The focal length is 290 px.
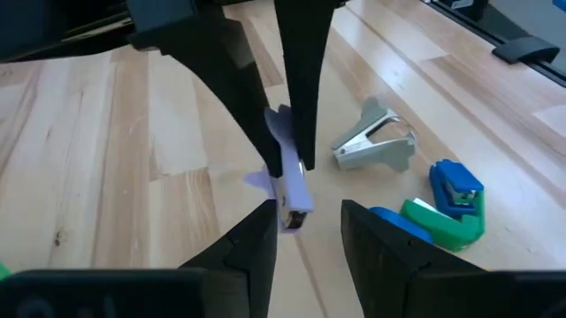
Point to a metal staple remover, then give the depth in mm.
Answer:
[376,147], 194 mm

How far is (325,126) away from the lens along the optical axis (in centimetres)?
23.8

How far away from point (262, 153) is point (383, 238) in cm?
6.8

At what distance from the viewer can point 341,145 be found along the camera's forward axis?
204 mm

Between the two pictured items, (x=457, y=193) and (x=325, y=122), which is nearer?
(x=457, y=193)

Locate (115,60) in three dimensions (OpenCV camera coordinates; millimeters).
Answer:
(-195, -116, 326)

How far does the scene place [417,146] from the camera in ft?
0.720

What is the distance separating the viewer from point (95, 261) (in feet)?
0.567

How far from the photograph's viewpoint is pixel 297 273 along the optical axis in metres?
0.162

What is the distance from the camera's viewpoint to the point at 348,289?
0.511ft

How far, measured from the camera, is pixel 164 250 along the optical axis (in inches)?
6.88

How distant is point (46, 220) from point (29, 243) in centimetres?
1.7

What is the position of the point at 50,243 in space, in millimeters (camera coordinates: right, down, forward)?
(-150, 53, 182)

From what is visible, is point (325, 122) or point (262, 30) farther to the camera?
point (262, 30)

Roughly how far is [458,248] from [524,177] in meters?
0.084

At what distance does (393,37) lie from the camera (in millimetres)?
327

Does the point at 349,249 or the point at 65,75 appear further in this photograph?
the point at 65,75

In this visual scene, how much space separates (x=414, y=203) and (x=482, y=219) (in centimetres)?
3.7
